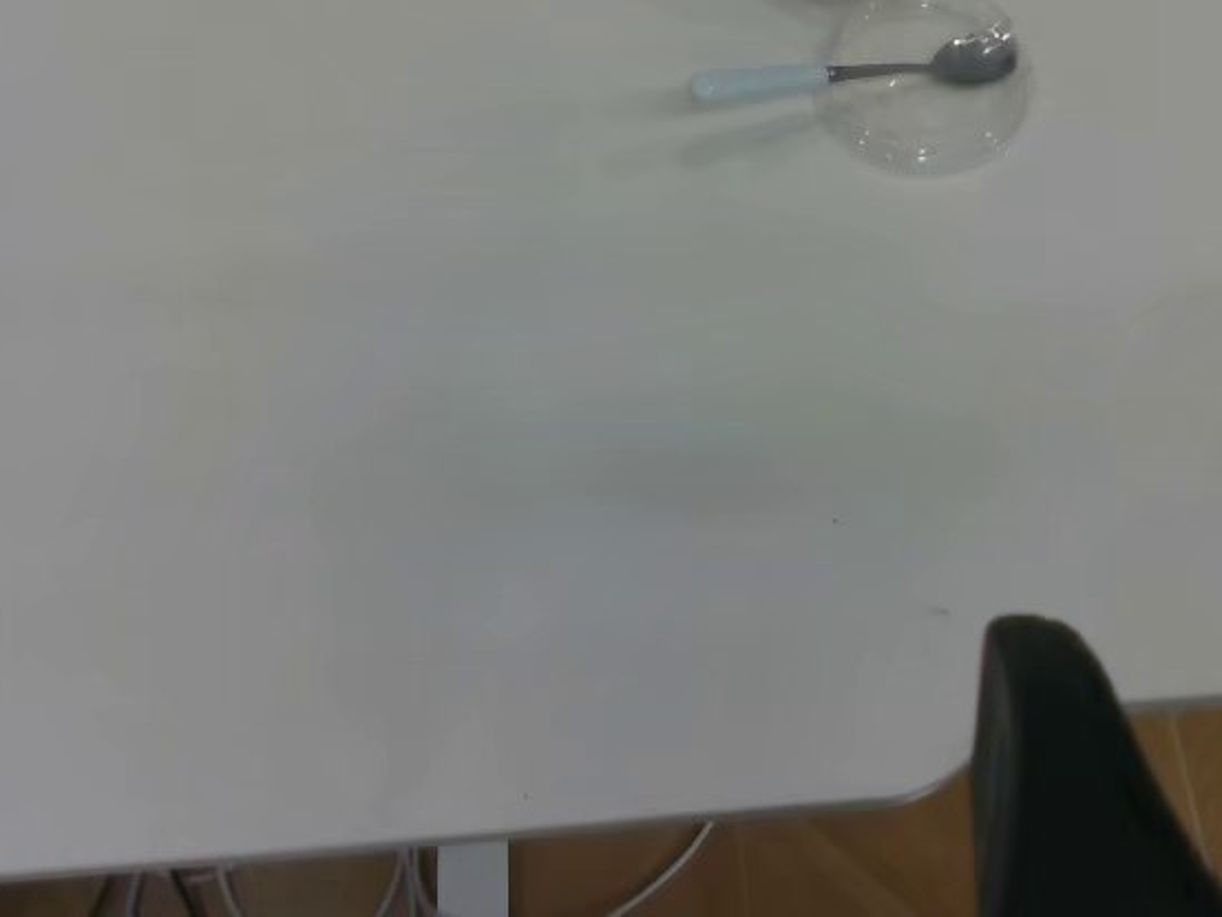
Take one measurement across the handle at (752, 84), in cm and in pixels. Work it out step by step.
True size ~ 5.8 cm
Endpoints: (690, 89), (827, 80)
Apparent size = sqrt((827 - 690)**2 + (89 - 80)**2) = 137 px
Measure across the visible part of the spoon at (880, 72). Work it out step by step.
True size ~ 13.7 cm
Endpoints: (696, 99), (1017, 52)
Apparent size = sqrt((1017 - 696)**2 + (99 - 52)**2) = 324 px
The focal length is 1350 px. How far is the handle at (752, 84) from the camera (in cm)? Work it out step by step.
Depth = focal length * true size / apparent size = 1350 * 5.8 / 137 = 57.2 cm
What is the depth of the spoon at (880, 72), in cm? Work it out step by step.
Depth = focal length * true size / apparent size = 1350 * 13.7 / 324 = 57.1 cm
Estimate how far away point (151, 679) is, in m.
0.471
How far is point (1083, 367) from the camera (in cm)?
51.7
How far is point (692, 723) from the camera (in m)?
0.462
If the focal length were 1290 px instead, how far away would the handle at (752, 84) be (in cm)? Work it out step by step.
Depth = focal length * true size / apparent size = 1290 * 5.8 / 137 = 54.6 cm
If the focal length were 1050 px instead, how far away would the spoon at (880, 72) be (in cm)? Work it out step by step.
Depth = focal length * true size / apparent size = 1050 * 13.7 / 324 = 44.4 cm
